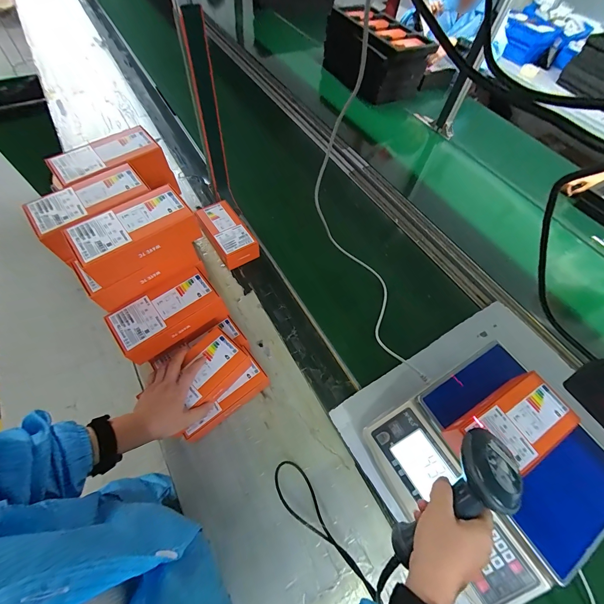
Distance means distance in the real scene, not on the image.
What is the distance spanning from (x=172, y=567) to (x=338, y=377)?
429 millimetres

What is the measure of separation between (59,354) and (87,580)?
165.8 centimetres

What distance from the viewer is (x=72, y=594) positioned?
0.17 meters

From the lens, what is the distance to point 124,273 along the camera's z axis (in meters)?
0.48

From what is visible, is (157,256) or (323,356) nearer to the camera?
(157,256)

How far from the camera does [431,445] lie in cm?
49.5

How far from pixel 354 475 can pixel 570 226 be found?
3.822 ft

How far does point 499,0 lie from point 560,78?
1260 millimetres

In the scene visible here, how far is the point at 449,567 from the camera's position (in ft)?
0.91

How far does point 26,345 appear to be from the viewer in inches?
57.27

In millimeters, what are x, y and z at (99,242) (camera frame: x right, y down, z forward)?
(-313, -92, 452)

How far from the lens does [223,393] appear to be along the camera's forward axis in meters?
0.56

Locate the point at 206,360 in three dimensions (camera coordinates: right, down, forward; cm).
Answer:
(-17.3, 10.7, 53.0)

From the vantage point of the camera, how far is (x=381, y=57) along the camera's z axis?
3.821 feet

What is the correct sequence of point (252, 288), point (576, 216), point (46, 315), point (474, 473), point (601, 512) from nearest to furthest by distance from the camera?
point (474, 473) → point (601, 512) → point (252, 288) → point (576, 216) → point (46, 315)

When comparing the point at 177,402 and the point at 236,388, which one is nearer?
the point at 177,402

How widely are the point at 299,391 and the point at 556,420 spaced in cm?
43.1

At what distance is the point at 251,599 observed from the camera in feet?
1.52

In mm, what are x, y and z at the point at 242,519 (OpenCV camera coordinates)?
(-103, 377, 507)

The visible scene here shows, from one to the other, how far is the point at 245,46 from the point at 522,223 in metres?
2.23

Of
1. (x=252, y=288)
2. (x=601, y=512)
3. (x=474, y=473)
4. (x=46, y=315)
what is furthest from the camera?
(x=46, y=315)

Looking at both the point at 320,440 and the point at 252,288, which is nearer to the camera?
the point at 320,440

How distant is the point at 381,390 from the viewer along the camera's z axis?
622 millimetres
